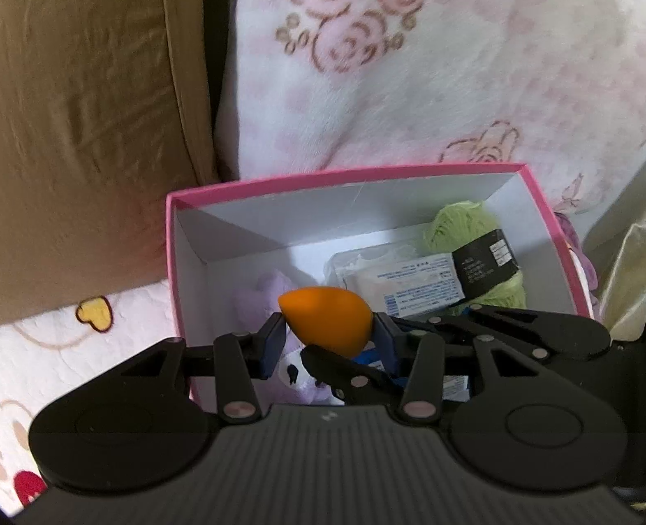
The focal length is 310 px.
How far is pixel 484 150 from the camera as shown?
0.21 metres

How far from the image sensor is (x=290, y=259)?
0.846 feet

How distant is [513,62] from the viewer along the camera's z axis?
14.0 centimetres

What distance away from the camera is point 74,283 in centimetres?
16.9

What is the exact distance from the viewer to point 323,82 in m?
0.14

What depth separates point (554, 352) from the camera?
4.18 inches

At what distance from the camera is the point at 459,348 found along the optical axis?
0.10m

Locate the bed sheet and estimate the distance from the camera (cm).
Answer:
(78, 345), 19.0 cm

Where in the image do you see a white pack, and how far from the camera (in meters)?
(399, 283), 0.211 meters

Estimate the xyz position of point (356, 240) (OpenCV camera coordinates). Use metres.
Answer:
(0.030, -0.020, 0.272)

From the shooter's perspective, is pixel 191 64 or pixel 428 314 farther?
pixel 428 314

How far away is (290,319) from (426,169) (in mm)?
131

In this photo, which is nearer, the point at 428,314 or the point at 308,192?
the point at 308,192

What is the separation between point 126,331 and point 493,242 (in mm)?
306

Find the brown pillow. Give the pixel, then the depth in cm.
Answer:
(90, 131), 9.7 cm

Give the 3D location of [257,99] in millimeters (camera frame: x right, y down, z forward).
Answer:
(-37, -90, 152)

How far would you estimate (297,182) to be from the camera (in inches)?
6.65

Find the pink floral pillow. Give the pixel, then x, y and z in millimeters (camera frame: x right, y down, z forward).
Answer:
(427, 77), at (59, -103, 142)

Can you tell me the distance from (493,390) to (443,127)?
17.5 cm

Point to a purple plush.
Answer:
(259, 300)

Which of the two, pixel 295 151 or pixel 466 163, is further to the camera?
pixel 466 163

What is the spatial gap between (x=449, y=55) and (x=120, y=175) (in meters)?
0.18

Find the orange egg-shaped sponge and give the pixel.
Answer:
[329, 320]
